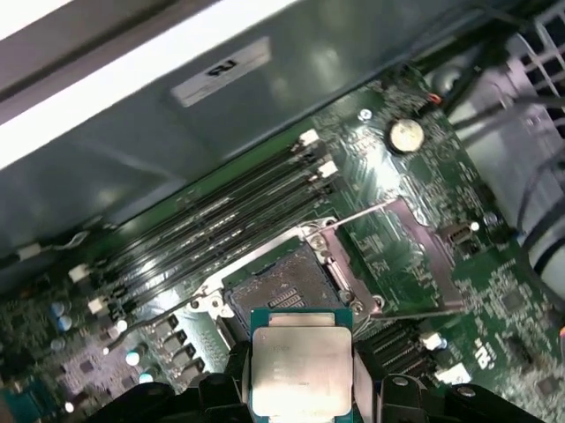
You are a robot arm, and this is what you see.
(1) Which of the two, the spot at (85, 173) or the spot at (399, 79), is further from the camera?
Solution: The spot at (399, 79)
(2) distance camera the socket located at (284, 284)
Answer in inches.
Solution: 8.2 inches
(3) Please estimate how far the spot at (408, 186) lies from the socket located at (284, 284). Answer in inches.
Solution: 3.8 inches
